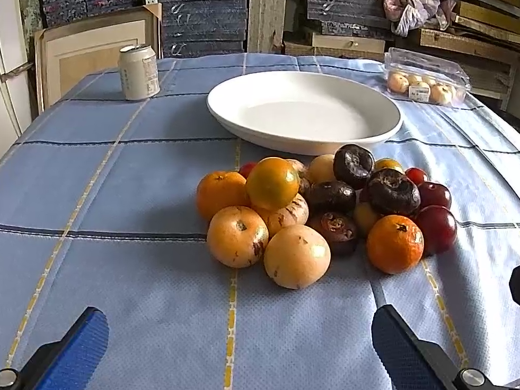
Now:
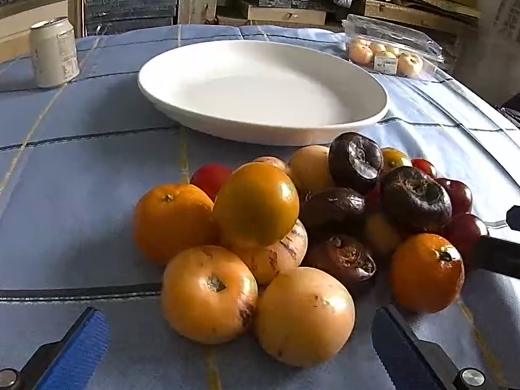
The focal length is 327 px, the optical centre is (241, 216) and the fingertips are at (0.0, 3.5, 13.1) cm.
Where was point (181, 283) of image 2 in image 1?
[219, 224]
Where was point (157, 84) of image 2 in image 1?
[221, 105]
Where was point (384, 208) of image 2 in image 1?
[369, 198]
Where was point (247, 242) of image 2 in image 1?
[264, 205]
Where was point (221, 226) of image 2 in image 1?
[250, 194]
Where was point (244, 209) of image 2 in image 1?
[262, 183]
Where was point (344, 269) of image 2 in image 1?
[330, 232]
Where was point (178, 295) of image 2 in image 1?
[217, 230]
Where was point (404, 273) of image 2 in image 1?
[374, 240]
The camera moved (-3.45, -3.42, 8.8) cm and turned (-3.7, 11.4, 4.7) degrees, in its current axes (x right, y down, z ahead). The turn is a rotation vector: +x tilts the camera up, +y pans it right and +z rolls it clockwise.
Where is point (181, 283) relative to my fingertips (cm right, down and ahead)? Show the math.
Same point in image 1: (219, 224)
Lens distortion: small
Without the rotation = (219, 224) rotated by (3.7, -11.4, -4.7) degrees = (152, 207)
Disparity in y = 207 − 283 = -76 px
Pixels from centre = 207 − 216 = -9 px
Depth = (focal length × move down − pixels from centre × move ahead) / disparity = (327 × (-3.42) − (-9) × 8.8) / (-76) = (-1118.34 − (-79.2)) / (-76) = -1039.14 / (-76) = 13.7 cm
Right of the camera = (x − centre x) × depth / focal length = (181 − 241) × 13.7 / 327 = -2.5 cm
Down from the camera = (y − centre y) × depth / focal length = (283 − 216) × 13.7 / 327 = 2.8 cm
From the fingertips = (right, down, depth) − fingertips = (-2.5, 2.8, 13.7) − (0.0, 3.5, 13.1) = (-2.5, -0.7, 0.6) cm
Between the fingers? maybe
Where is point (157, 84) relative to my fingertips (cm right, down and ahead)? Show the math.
Same point in image 1: (221, 105)
Lens distortion: too large to triangulate
Depth by eye ≈ 30.6 cm
Right of the camera ≈ -8.6 cm
Down from the camera ≈ -13.5 cm
From the fingertips = (right, down, depth) − fingertips = (-8.6, -13.5, 30.6) − (0.0, 3.5, 13.1) = (-8.6, -17.0, 17.5) cm
Between the fingers? no
